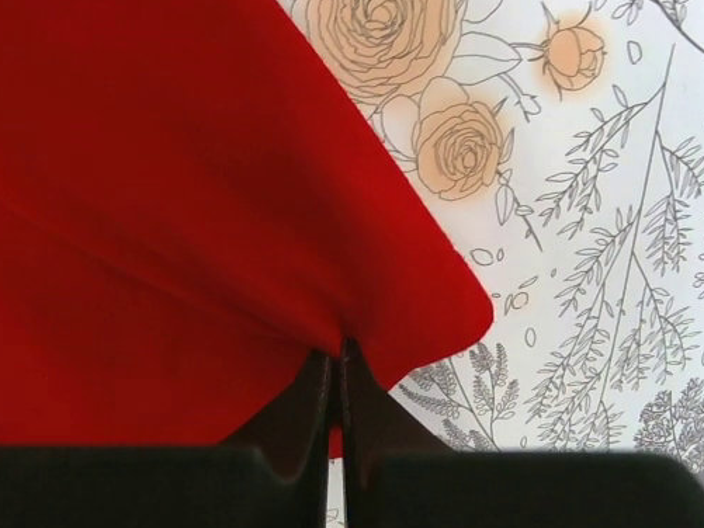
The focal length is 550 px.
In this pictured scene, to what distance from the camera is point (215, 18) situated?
0.115 meters

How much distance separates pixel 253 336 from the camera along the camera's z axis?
15.0cm

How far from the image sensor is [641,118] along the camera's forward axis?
165 mm

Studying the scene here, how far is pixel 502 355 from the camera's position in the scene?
18.7cm

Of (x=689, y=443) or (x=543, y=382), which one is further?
(x=689, y=443)

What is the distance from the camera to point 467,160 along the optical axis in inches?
6.01

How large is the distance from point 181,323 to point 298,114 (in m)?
0.062

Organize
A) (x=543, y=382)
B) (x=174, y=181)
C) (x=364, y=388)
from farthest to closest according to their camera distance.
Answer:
1. (x=543, y=382)
2. (x=174, y=181)
3. (x=364, y=388)

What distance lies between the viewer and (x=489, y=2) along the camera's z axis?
0.137m

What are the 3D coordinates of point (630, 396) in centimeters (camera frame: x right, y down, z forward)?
(10.9, 5.2, 21.7)

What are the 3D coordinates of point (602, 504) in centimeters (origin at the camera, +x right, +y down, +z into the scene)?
(1.4, 1.4, 3.1)

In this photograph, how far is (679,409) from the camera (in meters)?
0.230

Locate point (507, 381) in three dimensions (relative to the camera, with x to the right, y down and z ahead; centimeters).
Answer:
(5.4, 4.1, 19.2)

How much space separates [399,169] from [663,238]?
0.339 feet

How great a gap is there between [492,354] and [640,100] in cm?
8.9

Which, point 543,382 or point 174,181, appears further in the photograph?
point 543,382

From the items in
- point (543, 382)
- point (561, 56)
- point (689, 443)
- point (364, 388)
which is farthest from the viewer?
point (689, 443)

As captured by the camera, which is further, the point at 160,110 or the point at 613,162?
the point at 613,162

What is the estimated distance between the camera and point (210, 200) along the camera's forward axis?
13.0 centimetres

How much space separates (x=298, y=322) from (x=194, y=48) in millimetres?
70

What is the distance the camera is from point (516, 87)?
149 millimetres
